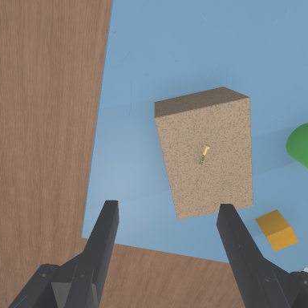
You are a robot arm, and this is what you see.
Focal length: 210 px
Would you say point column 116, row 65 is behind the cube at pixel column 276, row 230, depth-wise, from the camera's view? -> no
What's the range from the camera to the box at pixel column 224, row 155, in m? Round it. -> 0.24 m
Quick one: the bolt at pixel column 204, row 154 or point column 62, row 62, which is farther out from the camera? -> point column 62, row 62
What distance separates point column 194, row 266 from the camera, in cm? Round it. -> 157 cm
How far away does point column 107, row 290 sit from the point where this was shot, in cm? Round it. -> 169 cm
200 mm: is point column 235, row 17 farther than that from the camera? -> yes
